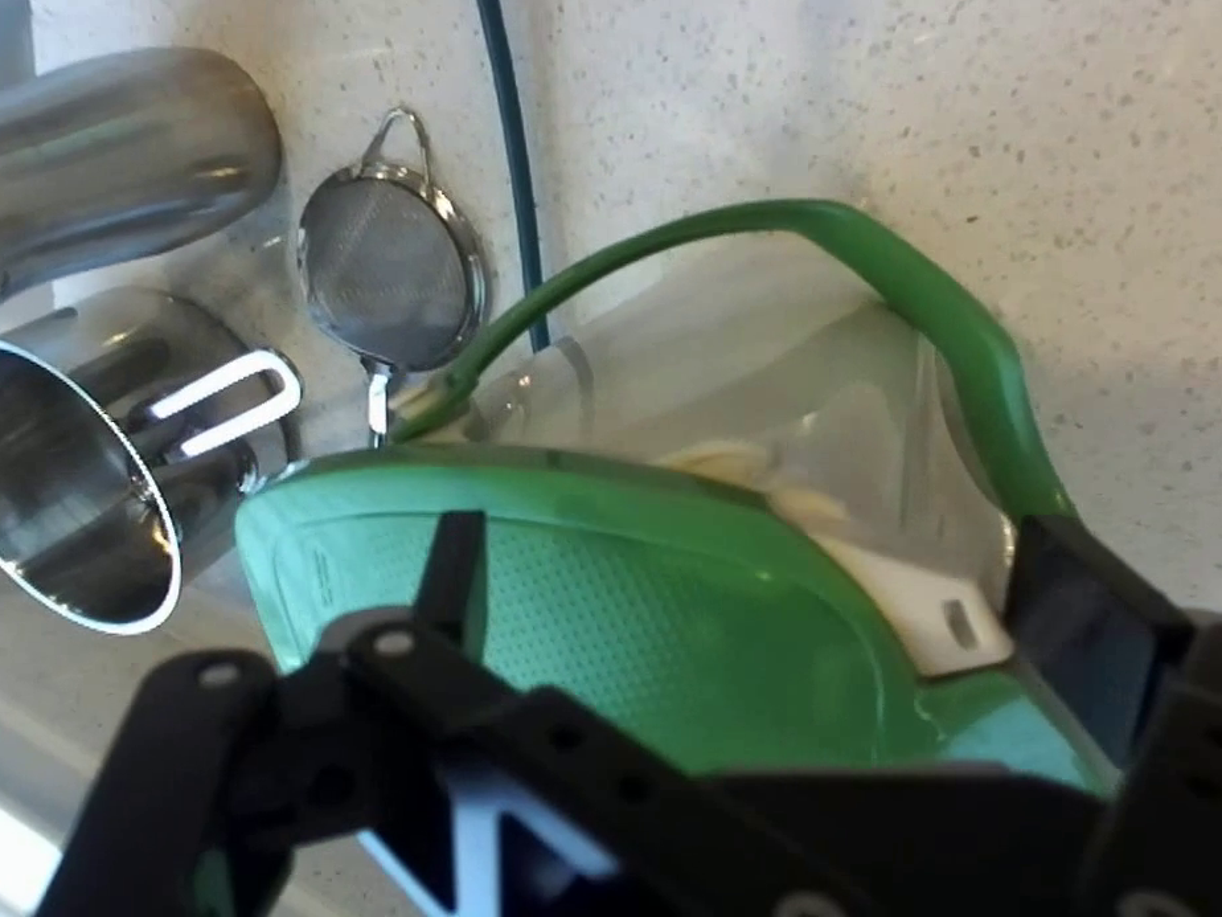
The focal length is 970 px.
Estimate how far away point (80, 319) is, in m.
0.516
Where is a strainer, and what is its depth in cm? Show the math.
Position in the image: (386, 240)
Opposite edges: (309, 313), (474, 235)
Size in pixels = √((474 − 309)² + (313 − 235)²) = 183 px
Physical size ≈ 8.9 cm
Depth = focal length × physical size / size in pixels = 970 × 8.9 / 183 = 47.2 cm
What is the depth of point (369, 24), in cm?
41.6
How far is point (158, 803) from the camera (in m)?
0.088
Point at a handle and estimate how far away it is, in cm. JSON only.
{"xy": [257, 363], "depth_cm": 37.7}
